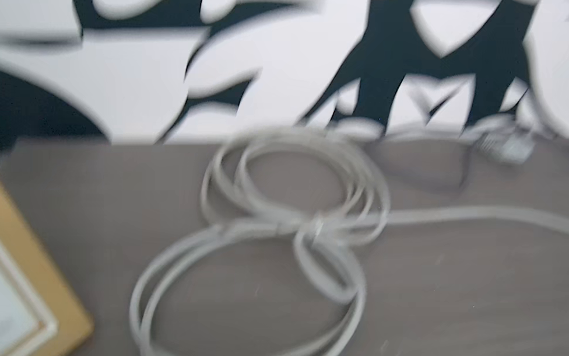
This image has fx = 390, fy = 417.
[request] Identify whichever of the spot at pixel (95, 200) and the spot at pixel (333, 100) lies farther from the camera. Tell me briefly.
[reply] The spot at pixel (333, 100).
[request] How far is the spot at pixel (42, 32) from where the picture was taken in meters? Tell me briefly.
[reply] I'd estimate 0.457m.
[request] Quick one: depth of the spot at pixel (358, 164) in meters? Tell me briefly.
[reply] Maybe 0.417m.
